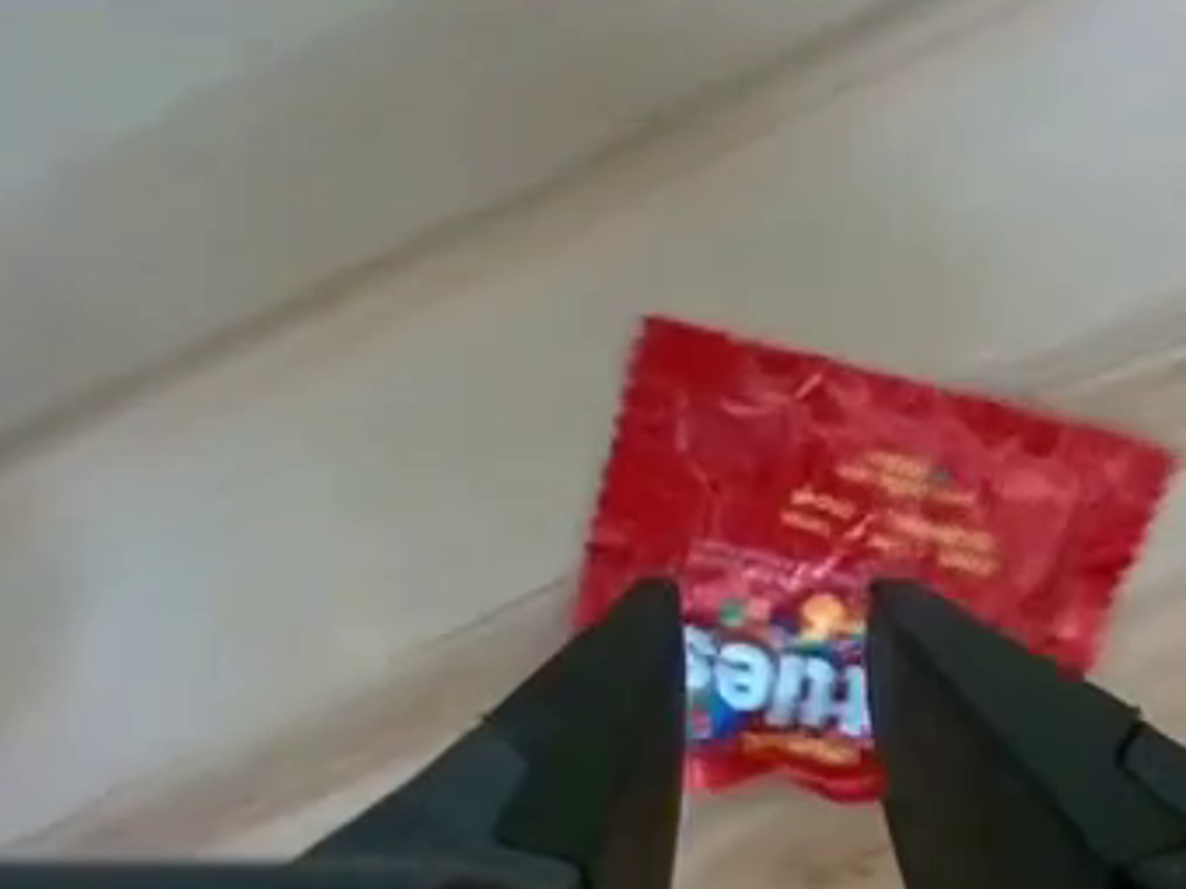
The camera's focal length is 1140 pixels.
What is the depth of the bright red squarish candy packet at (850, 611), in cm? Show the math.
Actual size ≈ 6.8 cm
Opposite edges: (806, 787), (910, 380)
Size in pixels = √((910 - 806)² + (787 - 380)²) = 420 px
Depth = focal length × actual size / size in pixels = 1140 × 6.8 / 420 = 18.5 cm
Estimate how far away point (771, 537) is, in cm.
17.4
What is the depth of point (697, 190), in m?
0.163
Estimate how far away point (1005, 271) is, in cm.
16.8
